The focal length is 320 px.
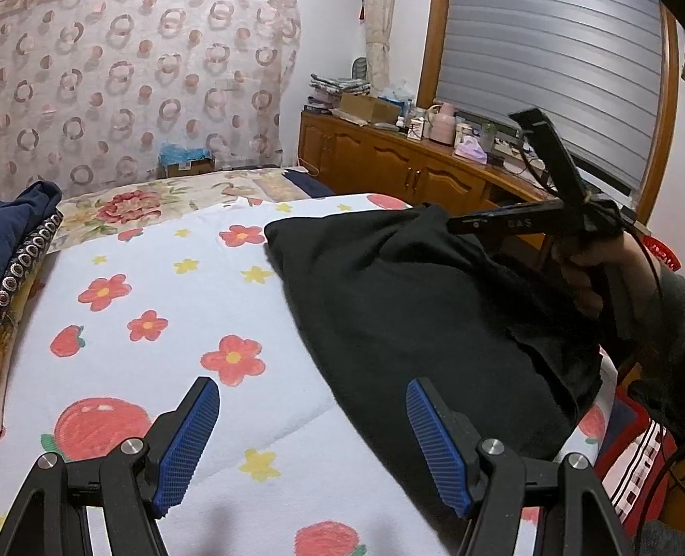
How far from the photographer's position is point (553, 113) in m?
1.27

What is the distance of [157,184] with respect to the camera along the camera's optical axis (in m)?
1.21

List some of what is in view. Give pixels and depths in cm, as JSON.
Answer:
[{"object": "bedsheet", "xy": [155, 318], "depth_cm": 24.4}, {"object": "black garment", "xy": [414, 318], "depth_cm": 28.4}]

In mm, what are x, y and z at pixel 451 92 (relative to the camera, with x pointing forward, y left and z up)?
(1746, -728, 1211)

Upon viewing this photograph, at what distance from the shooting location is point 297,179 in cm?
144.2

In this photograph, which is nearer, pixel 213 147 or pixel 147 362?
pixel 147 362

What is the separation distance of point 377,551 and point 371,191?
6.076 ft

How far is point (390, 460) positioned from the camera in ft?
0.60

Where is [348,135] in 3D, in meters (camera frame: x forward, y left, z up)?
(1.889, -0.052, 0.900)

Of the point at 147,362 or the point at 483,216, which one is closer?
the point at 147,362

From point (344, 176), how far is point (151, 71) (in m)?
1.46

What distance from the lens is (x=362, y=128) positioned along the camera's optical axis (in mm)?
1774

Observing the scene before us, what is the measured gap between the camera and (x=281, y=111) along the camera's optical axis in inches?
83.23

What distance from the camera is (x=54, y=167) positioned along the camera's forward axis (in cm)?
130.2

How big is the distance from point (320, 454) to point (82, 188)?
7.294ft

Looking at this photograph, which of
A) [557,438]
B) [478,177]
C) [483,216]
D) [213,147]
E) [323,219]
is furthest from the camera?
[213,147]

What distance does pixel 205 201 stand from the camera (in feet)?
3.55

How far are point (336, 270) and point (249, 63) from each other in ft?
6.94
